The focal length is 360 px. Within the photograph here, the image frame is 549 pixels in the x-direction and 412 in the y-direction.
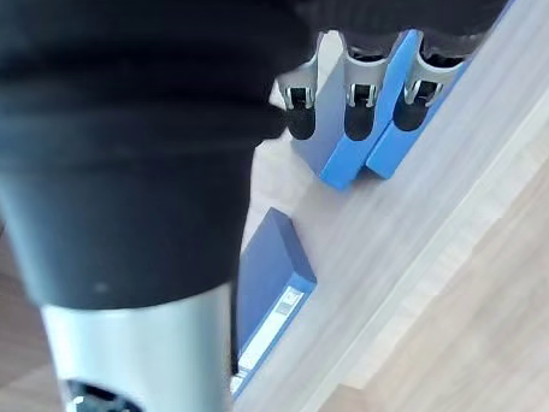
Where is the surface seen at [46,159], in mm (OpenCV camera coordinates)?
(-32, -7, 55)

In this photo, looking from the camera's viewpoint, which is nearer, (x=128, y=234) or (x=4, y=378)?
(x=128, y=234)

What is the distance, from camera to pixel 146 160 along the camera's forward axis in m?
0.065

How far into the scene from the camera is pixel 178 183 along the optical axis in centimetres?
7.0

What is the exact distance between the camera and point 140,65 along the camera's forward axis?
54 mm

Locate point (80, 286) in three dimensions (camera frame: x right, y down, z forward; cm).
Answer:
(-3.4, 1.4, 6.7)

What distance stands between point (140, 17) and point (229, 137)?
0.021 m

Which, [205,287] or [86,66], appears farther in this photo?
[205,287]

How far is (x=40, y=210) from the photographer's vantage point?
69 mm

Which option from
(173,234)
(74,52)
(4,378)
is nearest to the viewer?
(74,52)

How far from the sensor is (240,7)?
56mm

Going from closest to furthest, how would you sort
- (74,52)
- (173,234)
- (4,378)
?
1. (74,52)
2. (173,234)
3. (4,378)

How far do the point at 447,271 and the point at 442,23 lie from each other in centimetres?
77.9

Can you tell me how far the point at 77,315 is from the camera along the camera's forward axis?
0.216 ft

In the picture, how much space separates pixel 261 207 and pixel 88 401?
599 mm

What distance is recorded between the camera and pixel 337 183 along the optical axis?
41.5cm

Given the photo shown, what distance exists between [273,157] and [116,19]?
59.3 cm

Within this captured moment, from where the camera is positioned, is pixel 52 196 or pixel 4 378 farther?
pixel 4 378

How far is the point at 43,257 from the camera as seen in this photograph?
0.231 ft

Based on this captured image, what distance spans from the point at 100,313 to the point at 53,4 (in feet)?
0.152

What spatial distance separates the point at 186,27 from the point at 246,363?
51.2cm

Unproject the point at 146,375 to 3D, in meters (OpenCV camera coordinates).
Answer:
(-0.023, 0.030, 0.067)

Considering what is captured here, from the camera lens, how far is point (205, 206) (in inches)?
2.81
